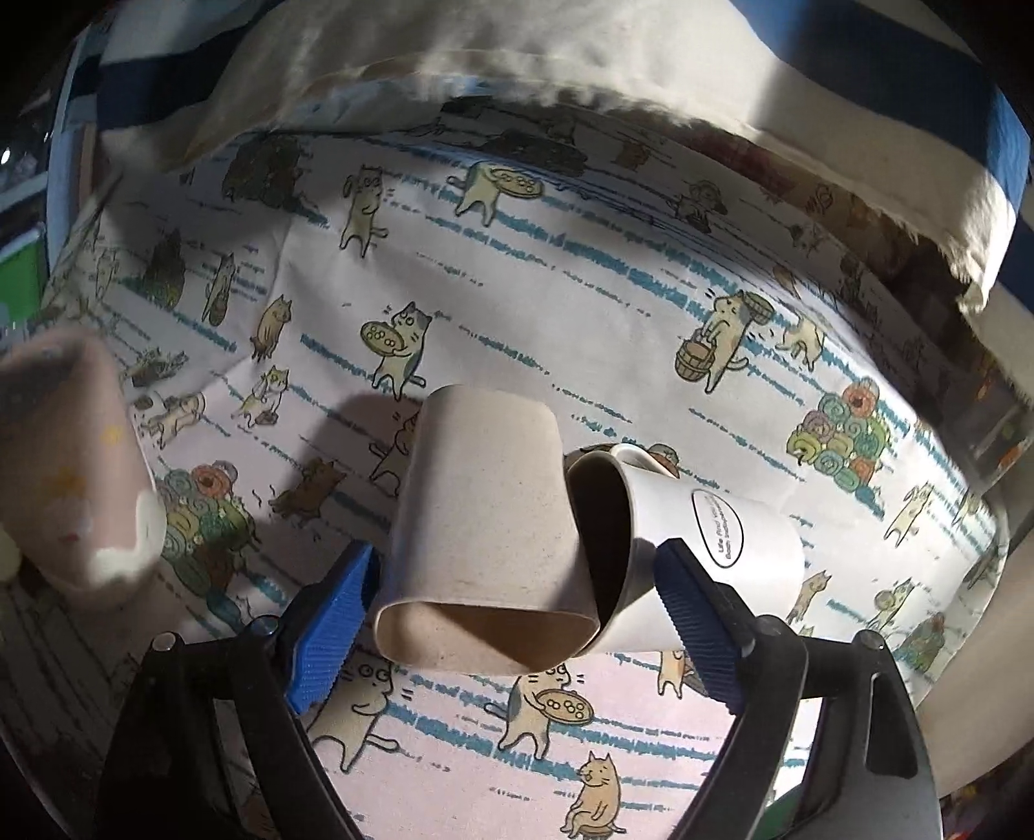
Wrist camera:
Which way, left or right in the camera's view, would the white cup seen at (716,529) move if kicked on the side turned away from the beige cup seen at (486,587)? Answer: left
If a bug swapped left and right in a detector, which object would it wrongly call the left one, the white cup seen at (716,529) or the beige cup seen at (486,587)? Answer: the white cup
